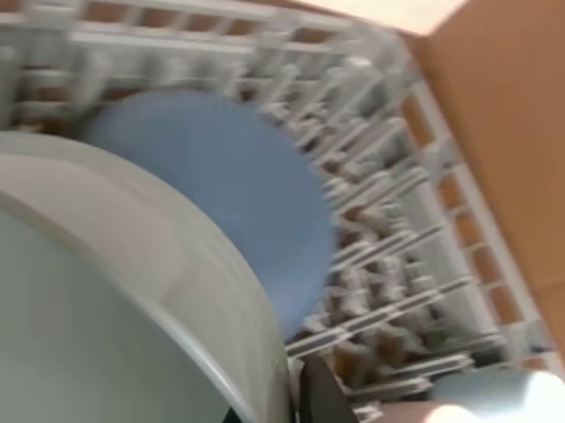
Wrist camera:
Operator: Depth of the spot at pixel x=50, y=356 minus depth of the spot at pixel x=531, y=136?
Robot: About -51.2 cm.
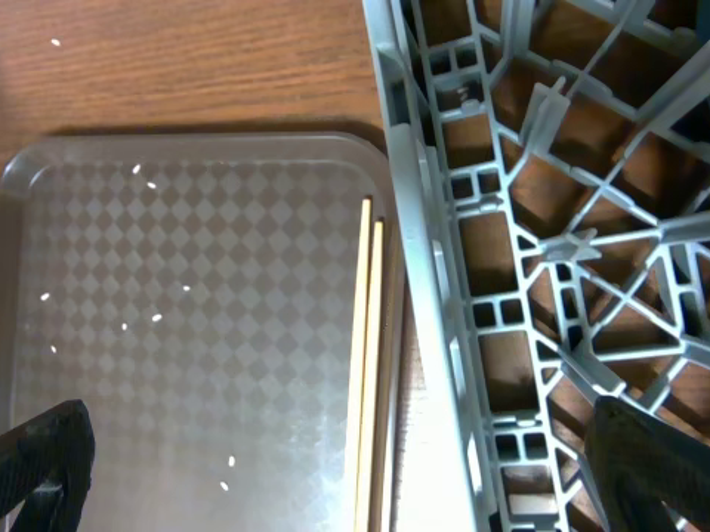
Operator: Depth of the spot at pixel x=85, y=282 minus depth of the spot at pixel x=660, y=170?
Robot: About 9.2 cm.
